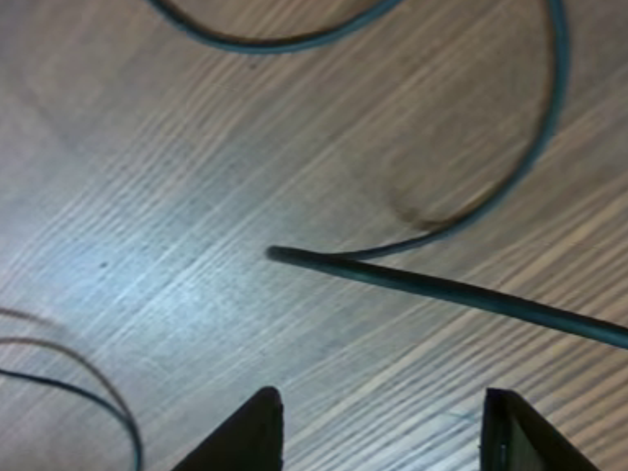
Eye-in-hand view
point (607, 92) depth from viewpoint: 17 centimetres
depth of point (457, 444): 24 centimetres
point (408, 172) camera distance: 21 centimetres
camera range to point (393, 324): 23 centimetres
